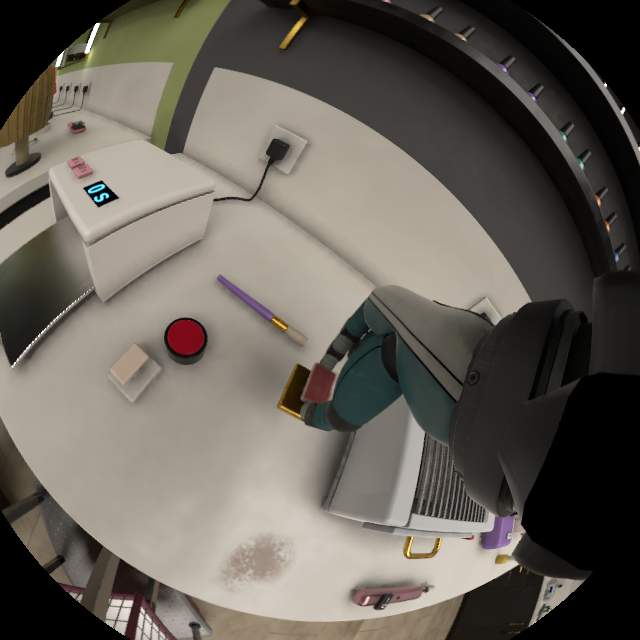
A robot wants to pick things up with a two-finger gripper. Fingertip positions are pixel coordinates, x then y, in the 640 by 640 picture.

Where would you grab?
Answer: [[364, 615], [385, 575]]

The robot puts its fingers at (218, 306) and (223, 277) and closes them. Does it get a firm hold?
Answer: No

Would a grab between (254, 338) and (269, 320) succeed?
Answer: No

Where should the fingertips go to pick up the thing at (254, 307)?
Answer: [[252, 319], [266, 303]]

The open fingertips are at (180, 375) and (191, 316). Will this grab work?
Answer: Yes

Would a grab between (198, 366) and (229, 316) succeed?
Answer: No

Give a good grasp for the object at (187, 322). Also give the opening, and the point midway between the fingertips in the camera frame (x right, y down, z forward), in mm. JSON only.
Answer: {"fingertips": [[155, 342], [216, 345]], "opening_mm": 69, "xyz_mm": [-143, 26, 209]}

